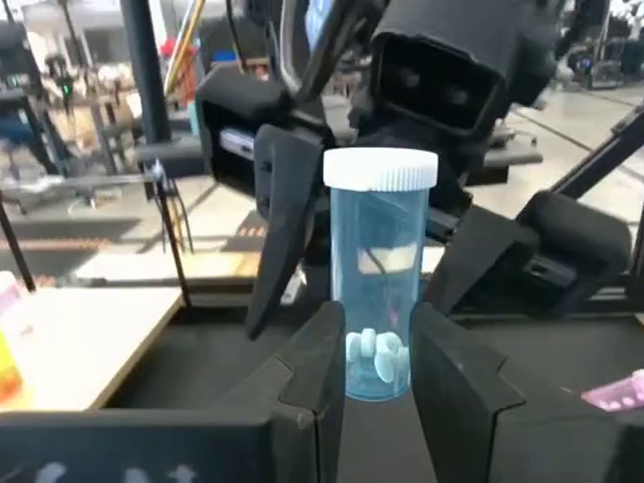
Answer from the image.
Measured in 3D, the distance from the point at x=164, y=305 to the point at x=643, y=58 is six hundred seven centimetres.
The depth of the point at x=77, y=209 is three hundred fifty-four centimetres.
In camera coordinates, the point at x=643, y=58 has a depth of four hundred seventy-two centimetres.
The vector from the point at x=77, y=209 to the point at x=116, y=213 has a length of forty-one centimetres.
